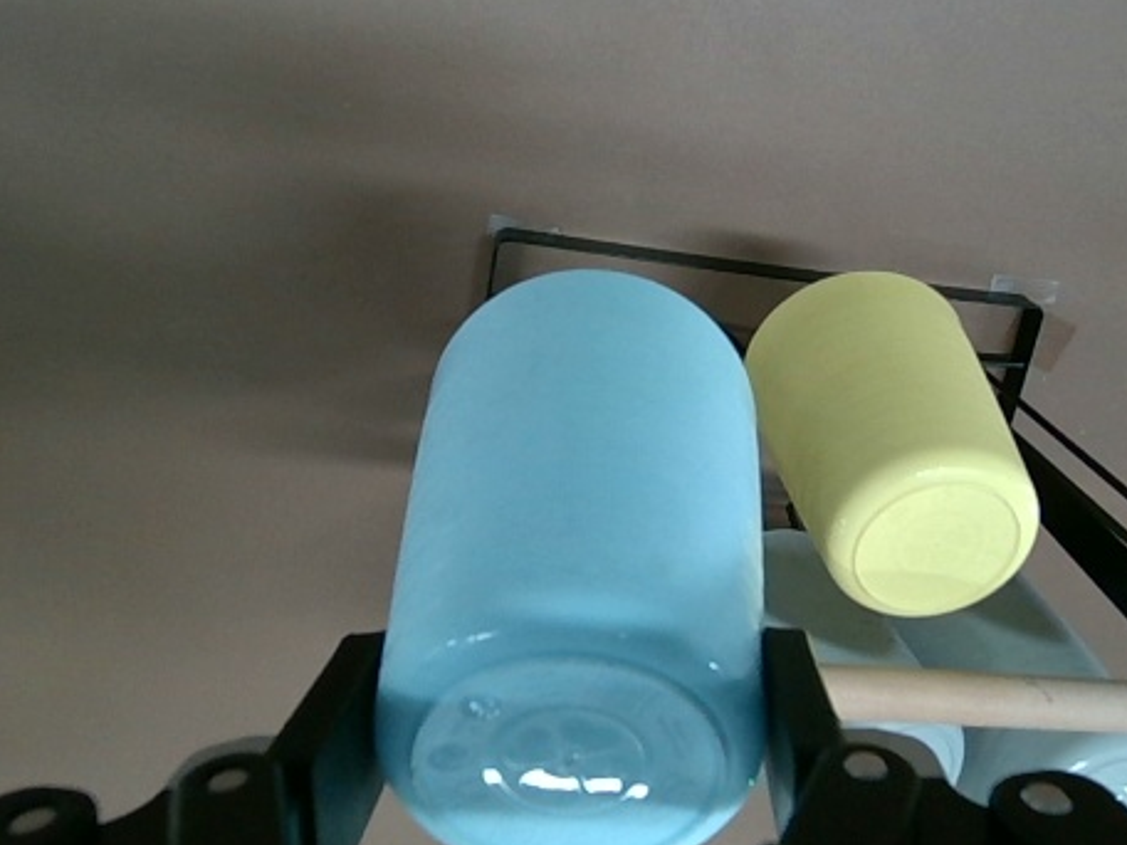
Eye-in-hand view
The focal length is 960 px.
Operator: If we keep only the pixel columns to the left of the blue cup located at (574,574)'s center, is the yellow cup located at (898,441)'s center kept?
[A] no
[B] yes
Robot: A
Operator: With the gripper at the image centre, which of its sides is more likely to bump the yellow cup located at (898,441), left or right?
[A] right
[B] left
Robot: A
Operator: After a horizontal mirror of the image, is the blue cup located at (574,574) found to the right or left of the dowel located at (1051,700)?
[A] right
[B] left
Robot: A
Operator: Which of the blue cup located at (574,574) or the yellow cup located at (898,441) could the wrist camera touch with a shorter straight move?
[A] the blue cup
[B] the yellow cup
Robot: A
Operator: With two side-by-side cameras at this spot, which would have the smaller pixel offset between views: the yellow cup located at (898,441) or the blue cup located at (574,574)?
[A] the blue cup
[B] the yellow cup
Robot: B
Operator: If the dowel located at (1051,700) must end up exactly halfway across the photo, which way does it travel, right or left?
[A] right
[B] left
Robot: B
